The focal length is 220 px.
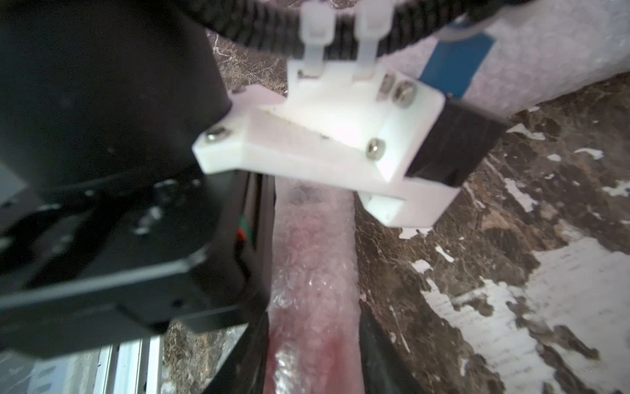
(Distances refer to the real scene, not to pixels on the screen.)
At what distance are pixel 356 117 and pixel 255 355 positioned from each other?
8.0cm

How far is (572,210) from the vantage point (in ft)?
0.43

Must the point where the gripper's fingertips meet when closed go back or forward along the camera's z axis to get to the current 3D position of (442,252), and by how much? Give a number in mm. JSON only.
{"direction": "forward", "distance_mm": 45}

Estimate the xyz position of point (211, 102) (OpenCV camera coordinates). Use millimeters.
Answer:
(-28, -24, 60)

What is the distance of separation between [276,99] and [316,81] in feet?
0.06

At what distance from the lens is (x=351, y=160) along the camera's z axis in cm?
6.8

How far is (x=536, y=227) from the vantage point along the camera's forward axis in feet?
0.43

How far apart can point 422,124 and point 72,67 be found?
7.5cm

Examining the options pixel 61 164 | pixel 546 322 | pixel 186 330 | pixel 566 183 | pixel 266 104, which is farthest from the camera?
pixel 186 330

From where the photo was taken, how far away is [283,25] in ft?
0.17

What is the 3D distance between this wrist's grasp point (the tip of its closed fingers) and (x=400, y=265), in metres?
0.07

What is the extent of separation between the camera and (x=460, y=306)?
12.6 cm

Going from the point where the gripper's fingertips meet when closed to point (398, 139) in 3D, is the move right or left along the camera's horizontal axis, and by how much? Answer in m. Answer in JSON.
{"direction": "right", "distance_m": 0.025}

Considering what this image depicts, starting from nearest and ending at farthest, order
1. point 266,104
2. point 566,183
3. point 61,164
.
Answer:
point 61,164, point 266,104, point 566,183

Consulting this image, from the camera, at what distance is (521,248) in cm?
13.0

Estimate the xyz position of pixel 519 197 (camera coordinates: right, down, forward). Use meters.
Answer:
(0.132, 0.000, 0.141)

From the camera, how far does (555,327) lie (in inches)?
4.41

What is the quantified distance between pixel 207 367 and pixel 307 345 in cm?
10.7

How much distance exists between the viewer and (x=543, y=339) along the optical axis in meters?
0.11

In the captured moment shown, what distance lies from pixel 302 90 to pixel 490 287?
0.473 ft

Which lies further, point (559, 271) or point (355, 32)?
point (559, 271)

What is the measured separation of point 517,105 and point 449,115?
125 millimetres

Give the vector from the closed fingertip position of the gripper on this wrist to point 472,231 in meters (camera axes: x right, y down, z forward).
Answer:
(0.101, -0.030, 0.045)

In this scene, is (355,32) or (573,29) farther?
(573,29)

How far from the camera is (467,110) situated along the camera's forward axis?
0.204ft

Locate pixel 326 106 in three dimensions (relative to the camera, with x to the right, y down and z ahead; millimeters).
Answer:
(4, -27, 69)

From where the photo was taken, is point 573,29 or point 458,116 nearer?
point 458,116
